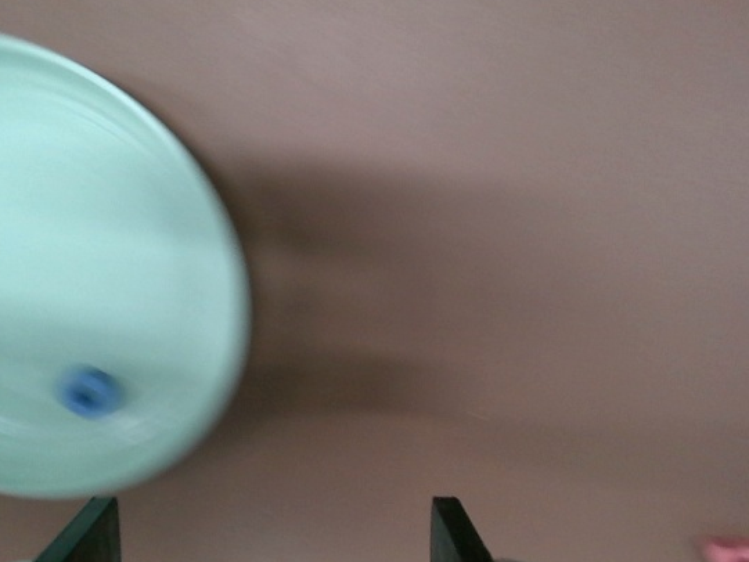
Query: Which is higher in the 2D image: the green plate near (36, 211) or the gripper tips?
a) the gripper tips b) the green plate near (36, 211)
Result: b
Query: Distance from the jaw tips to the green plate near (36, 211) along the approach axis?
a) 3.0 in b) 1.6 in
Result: a
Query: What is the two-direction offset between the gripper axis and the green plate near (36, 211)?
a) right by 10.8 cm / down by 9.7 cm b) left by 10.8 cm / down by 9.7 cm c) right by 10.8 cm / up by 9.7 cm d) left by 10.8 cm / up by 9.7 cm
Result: d
